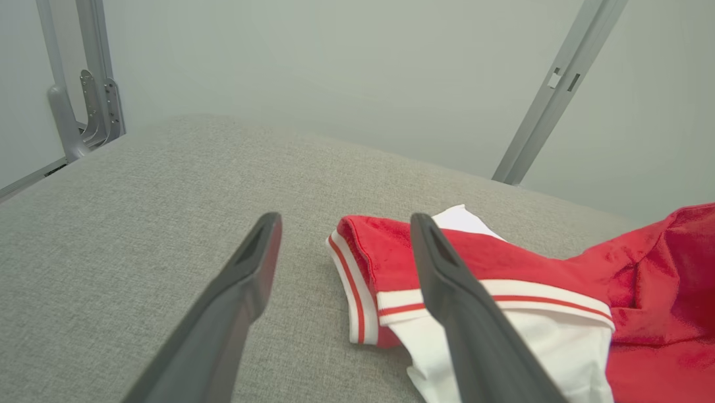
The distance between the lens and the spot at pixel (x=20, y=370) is 0.139 m.
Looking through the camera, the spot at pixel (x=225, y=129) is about 0.384 m away.
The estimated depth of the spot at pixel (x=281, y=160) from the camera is 0.346 m.
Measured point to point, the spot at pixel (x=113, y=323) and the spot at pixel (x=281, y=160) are 0.218 m apart.
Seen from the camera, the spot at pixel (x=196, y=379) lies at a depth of 0.058 m.
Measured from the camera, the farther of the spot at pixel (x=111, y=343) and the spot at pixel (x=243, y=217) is the spot at pixel (x=243, y=217).
